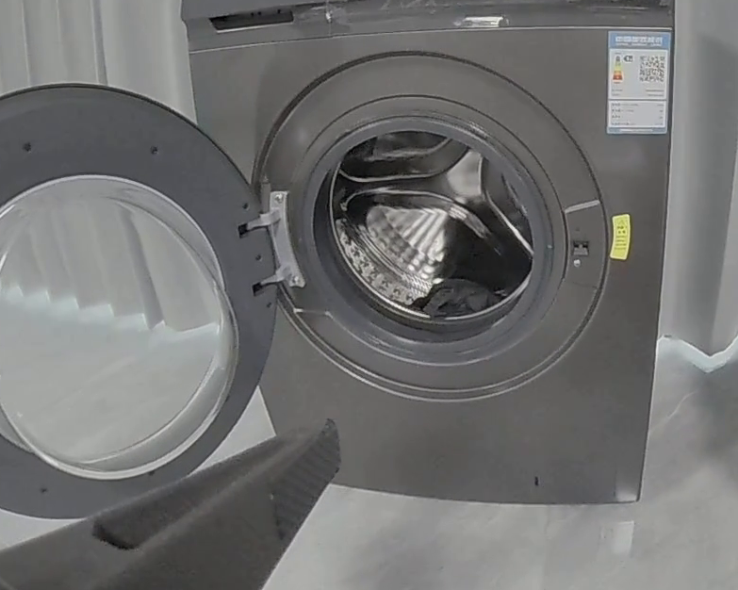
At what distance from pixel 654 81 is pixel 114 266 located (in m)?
1.486

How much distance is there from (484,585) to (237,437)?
0.582m

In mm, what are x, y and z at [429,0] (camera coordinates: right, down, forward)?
(46, -303, 454)

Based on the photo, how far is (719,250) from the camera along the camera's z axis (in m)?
0.825

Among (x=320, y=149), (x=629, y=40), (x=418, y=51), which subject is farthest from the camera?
(x=320, y=149)

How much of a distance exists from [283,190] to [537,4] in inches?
15.46

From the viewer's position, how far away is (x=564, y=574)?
0.653m

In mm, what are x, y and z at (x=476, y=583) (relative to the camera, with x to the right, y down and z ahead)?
(125, 428, 683)

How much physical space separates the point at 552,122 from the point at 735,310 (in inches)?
30.96

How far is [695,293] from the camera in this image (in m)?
0.921

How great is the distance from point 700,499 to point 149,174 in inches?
35.49

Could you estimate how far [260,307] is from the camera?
66.3 centimetres

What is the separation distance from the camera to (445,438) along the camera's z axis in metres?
0.744

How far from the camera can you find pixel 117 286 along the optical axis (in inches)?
58.88

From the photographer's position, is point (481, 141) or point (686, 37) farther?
point (686, 37)

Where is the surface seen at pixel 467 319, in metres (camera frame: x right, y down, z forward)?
(0.138, 0.038, 0.714)

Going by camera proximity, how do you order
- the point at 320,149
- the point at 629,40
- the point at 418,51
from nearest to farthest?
the point at 629,40
the point at 418,51
the point at 320,149

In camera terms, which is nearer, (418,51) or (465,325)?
(418,51)

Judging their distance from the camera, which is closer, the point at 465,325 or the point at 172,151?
the point at 172,151

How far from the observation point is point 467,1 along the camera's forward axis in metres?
0.441

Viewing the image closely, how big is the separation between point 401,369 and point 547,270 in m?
0.259

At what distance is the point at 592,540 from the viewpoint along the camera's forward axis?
0.686m

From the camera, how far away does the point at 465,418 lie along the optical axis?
2.329ft
